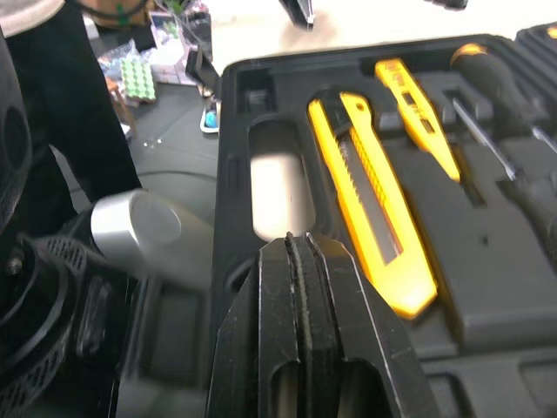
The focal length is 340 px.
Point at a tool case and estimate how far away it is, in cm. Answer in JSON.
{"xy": [506, 288], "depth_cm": 11.4}
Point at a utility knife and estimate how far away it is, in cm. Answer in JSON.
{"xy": [369, 197], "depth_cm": 14.8}
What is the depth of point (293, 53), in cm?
22.7
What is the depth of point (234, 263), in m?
0.12
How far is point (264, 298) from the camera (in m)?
0.07
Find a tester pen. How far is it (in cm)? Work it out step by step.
Location: (419, 109)
Opposite edges: (406, 128), (434, 113)
Apparent size = √((434 − 406)² + (128 − 113)²) = 32 px
Actual size ≈ 1.8 cm
Distance = focal length × actual size / apparent size = 340 × 1.8 / 32 = 19.1 cm
